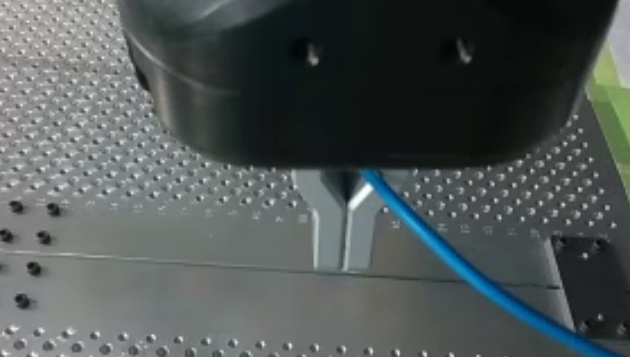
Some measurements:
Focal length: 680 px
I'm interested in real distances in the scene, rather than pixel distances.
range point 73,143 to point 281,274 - 0.234 meters.
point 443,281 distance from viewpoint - 0.552 meters.
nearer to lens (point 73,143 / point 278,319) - Point 278,319.
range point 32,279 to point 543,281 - 0.404 meters.
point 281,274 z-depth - 0.541 meters.
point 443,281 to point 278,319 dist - 0.139 meters.
